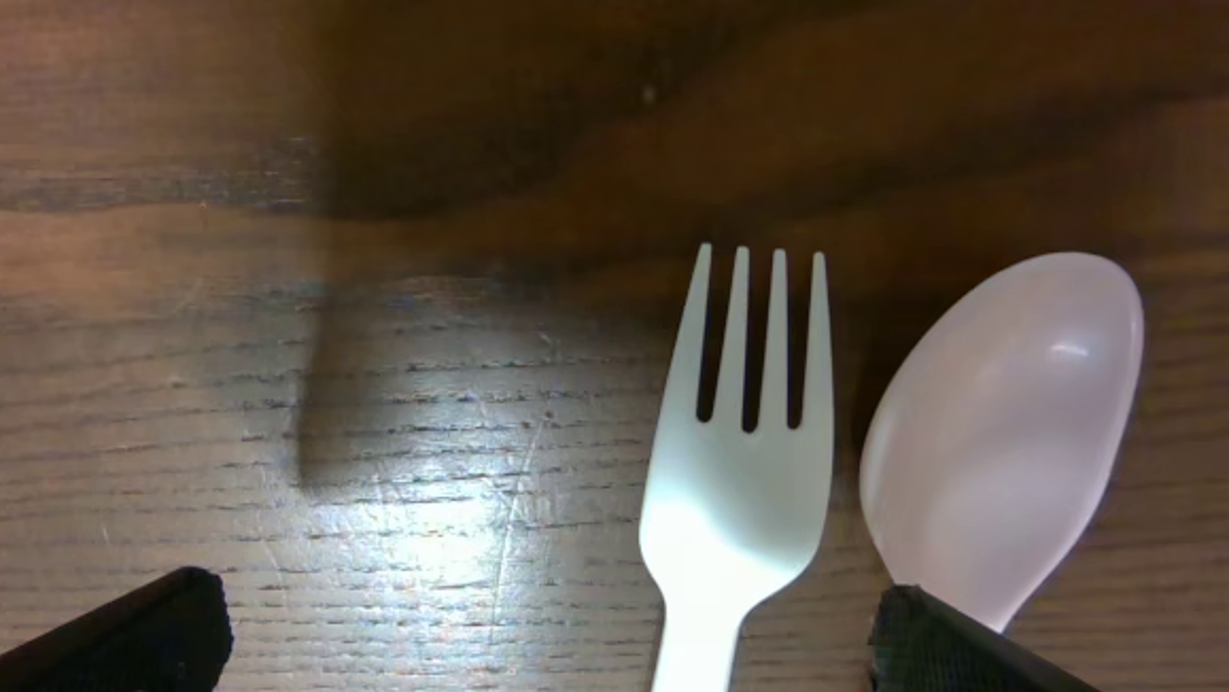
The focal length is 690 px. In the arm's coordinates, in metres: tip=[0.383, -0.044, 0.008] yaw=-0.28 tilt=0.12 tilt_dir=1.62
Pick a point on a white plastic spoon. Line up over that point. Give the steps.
White plastic spoon: at (1005, 404)
Going straight down, the gripper lands at: (548, 549)
Gap right in the picture ≈ 0.063 m
Gap up in the picture ≈ 0.031 m
Picture right, in the arm's axes = (cos(yaw), sin(yaw)) = (cos(-0.28), sin(-0.28)) = (0.961, -0.276)
Picture up, in the arm's axes = (-sin(yaw), cos(yaw)) = (0.276, 0.961)
Move = gap right * picture right + gap up * picture up = 0.063 * (0.961, -0.276) + 0.031 * (0.276, 0.961) = (0.069, 0.012) m
New position = tip + move = (0.383, -0.044) + (0.069, 0.012) = (0.452, -0.032) m
Length of the move = sqrt(0.069^2 + 0.012^2) = 0.070 m
Lined up before the move (within 0.02 m)? 0.070 >= 0.02, so no
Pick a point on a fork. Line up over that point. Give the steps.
Fork: at (735, 489)
Going straight down, the gripper lands at: (548, 549)
Gap right in the picture ≈ 0.027 m
Gap up in the picture ≈ 0.017 m
Picture right, in the arm's axes = (cos(yaw), sin(yaw)) = (cos(-0.28), sin(-0.28)) = (0.961, -0.276)
Picture up, in the arm's axes = (-sin(yaw), cos(yaw)) = (0.276, 0.961)
Move = gap right * picture right + gap up * picture up = 0.027 * (0.961, -0.276) + 0.017 * (0.276, 0.961) = (0.031, 0.009) m
New position = tip + move = (0.383, -0.044) + (0.031, 0.009) = (0.414, -0.035) m
Length of the move = sqrt(0.031^2 + 0.009^2) = 0.032 m
Lined up before the move (within 0.02 m)? 0.032 >= 0.02, so no
